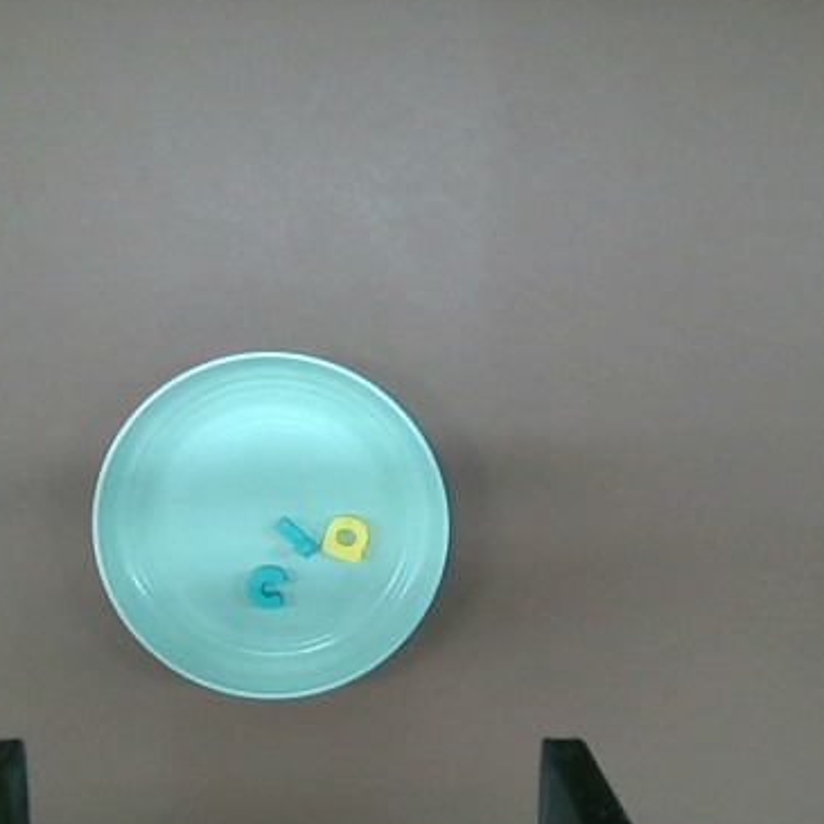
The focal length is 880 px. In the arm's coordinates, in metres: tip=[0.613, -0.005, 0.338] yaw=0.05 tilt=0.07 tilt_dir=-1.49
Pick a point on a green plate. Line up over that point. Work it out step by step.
Green plate: at (186, 484)
Spot straight below the gripper: (322, 444)
Offset right in the image: about -0.079 m
Offset up in the image: about -0.021 m
Image right, in the arm's axes = (cos(yaw), sin(yaw)) = (cos(0.05), sin(0.05)) = (0.999, 0.050)
Image up, in the arm's axes = (-sin(yaw), cos(yaw)) = (-0.050, 0.999)
Move = offset right * image right + offset up * image up = -0.079 * (0.999, 0.050) + (-0.021) * (-0.050, 0.999) = (-0.078, -0.025) m
Target = tip + move = (0.613, -0.005) + (-0.078, -0.025) = (0.535, -0.030) m
Distance to move = sqrt((-0.078)^2 + (-0.025)^2) = 0.082 m
Already lined up (within 0.02 m)? 0.082 >= 0.02, so no
